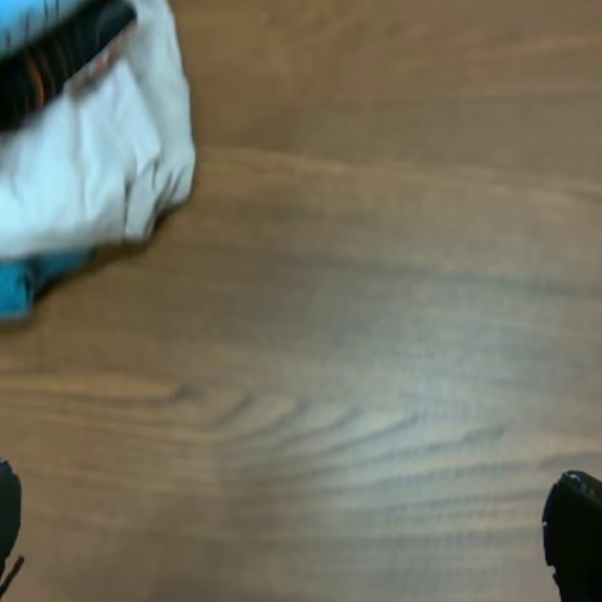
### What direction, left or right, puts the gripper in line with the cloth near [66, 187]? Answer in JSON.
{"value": "left"}

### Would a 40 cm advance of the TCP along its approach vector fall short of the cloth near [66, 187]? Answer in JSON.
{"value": false}

